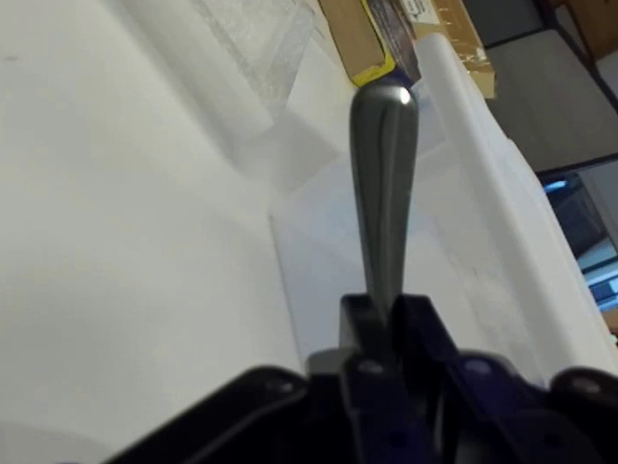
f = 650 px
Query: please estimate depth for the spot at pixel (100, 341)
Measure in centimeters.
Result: The camera sees the spot at pixel (100, 341) at a depth of 21.1 cm.
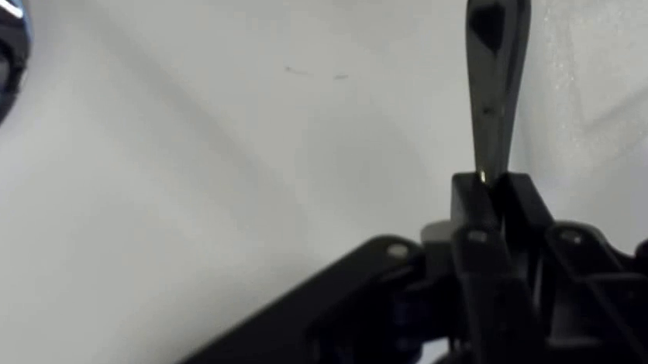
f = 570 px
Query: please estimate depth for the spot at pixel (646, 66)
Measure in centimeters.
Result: The camera sees the spot at pixel (646, 66) at a depth of 35.9 cm.
